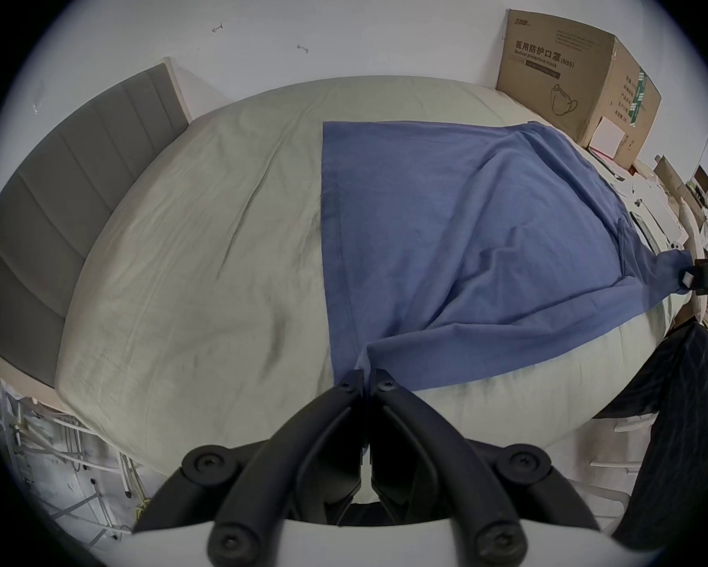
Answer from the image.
Camera distance of the surface at x=208, y=392? Reply in plain English.
0.155 m from the camera.

What's the depth to the surface at x=400, y=86? Reply in plain English.
Around 0.552 m.

What's the distance from my viewpoint to the surface at x=501, y=134? Reply in plain English.
0.333 m.

Please compute the straight-line distance between the surface at x=355, y=108 and the surface at x=245, y=356. Reply in plain English.
Approximately 0.539 m.

